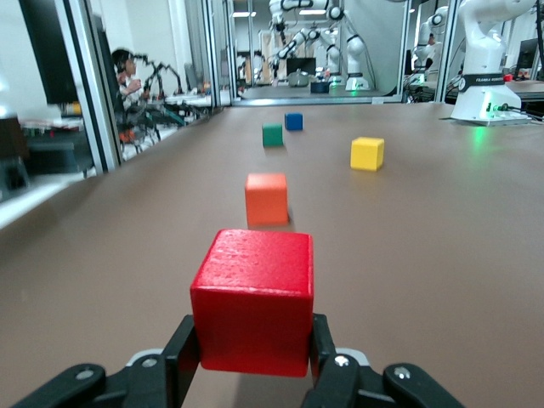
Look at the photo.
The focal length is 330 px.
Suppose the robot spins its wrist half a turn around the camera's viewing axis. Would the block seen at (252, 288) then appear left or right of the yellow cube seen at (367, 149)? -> right
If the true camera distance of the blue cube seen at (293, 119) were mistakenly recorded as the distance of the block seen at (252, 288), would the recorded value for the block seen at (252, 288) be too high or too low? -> too high
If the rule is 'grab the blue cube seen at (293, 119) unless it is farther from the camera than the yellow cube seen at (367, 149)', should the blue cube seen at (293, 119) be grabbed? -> no
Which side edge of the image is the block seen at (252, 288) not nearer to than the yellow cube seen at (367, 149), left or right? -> right
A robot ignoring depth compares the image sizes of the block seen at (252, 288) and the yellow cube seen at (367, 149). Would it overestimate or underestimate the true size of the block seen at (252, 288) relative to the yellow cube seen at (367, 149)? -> overestimate
